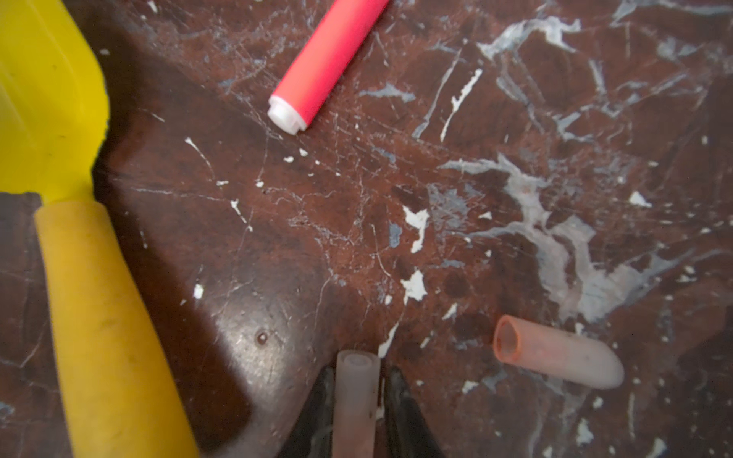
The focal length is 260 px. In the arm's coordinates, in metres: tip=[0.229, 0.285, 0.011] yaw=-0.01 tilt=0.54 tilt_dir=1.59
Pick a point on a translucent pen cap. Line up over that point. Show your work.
Translucent pen cap: pixel (356, 399)
Spot straight below the gripper: (353, 378)
Gap right in the image ~ 0.001 m
Gap up in the image ~ -0.002 m
Image right, in the arm's axes = (cos(yaw), sin(yaw)) = (cos(-0.01), sin(-0.01)) = (1.000, -0.010)
Image up, in the arm's axes = (-sin(yaw), cos(yaw)) = (0.010, 1.000)
Move = gap right * image right + gap up * image up = 0.001 * (1.000, -0.010) + (-0.002) * (0.010, 1.000) = (0.001, -0.002) m
New position = tip + move = (0.229, 0.285) + (0.001, -0.002) = (0.230, 0.283) m
Distance to move = sqrt(0.001**2 + (-0.002)**2) = 0.002 m
Lined up before the move (within 0.02 m)? 0.002 < 0.02, so yes
